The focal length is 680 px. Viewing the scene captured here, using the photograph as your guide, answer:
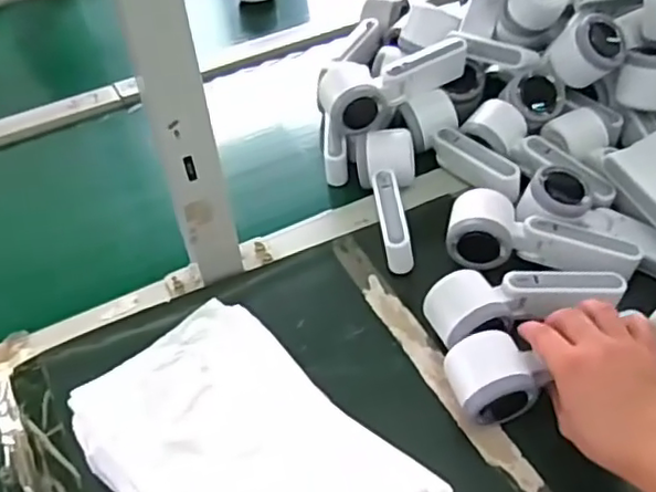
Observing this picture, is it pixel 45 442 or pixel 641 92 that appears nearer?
pixel 45 442

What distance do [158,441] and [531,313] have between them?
314 mm

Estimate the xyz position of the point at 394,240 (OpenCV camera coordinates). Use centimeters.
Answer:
(5.9, -0.5, 60.2)

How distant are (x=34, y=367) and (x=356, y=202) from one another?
33.7 centimetres

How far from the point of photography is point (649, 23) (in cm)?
70.3

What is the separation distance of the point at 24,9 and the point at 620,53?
0.868m

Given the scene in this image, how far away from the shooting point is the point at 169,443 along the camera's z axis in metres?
0.449

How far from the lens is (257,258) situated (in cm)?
64.5

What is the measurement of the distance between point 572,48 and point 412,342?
35.3cm

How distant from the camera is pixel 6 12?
1.055 metres

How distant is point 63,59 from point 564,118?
0.826 m

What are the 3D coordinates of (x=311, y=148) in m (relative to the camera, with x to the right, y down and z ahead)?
(-0.018, -0.110, 0.771)

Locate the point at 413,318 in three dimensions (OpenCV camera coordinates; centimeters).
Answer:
(7.5, 6.4, 59.3)

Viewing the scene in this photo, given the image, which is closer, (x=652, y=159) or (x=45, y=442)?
(x=45, y=442)

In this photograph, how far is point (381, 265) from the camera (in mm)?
635

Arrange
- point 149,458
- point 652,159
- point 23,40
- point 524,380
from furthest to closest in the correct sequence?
point 23,40
point 652,159
point 524,380
point 149,458

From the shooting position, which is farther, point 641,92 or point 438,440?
point 641,92

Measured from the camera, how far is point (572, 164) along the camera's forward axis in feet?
2.168

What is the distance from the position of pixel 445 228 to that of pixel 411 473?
0.249 metres

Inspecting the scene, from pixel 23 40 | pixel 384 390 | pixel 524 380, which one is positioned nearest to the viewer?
pixel 524 380

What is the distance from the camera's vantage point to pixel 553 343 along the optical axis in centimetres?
48.2

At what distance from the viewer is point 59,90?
1.161m

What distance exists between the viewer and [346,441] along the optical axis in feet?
1.543
